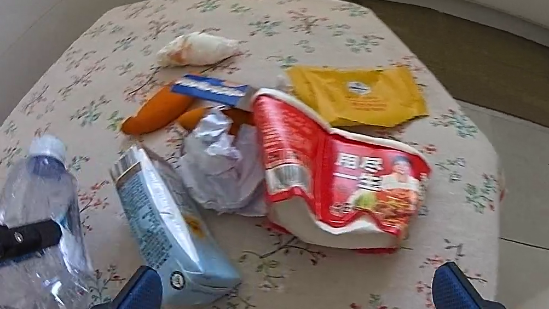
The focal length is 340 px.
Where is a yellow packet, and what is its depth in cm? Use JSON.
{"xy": [359, 96], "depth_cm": 30.1}
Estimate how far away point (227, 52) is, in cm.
34.3
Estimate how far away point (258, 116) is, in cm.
22.0
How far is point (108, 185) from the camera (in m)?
0.280
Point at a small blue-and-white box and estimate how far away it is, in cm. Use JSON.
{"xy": [211, 90], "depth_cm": 23.0}
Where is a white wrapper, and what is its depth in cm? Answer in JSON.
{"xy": [200, 49], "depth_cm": 33.4}
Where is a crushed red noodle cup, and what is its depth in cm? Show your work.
Position in the image: (337, 175)
Endpoints: (260, 152), (413, 217)
Apparent size = √((413 - 260)² + (217 - 152)²) = 166 px
Real size ≈ 10.6 cm
Depth = focal length · real size / apparent size = 340 · 10.6 / 166 = 21.7 cm
